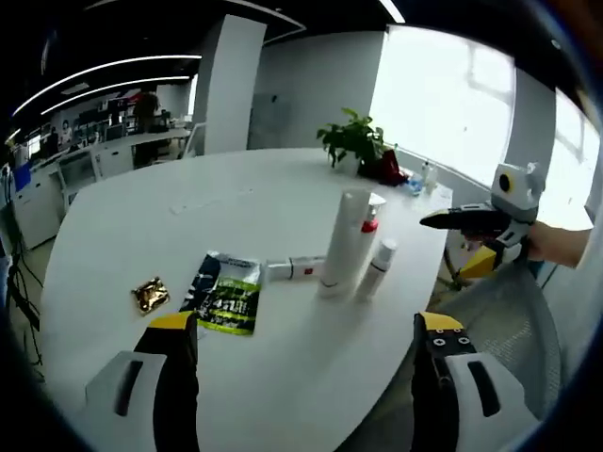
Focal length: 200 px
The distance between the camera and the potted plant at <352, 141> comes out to 91.5 centimeters.
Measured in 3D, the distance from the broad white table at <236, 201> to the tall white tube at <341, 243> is 40.2 centimeters.
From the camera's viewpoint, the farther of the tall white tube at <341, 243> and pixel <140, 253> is pixel <140, 253>.
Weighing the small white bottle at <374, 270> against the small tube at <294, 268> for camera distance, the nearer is the small white bottle.
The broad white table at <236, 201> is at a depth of 55.8 centimeters.
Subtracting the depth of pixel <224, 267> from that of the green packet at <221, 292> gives -4.6 centimeters.
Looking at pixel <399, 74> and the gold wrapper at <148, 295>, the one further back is pixel <399, 74>.
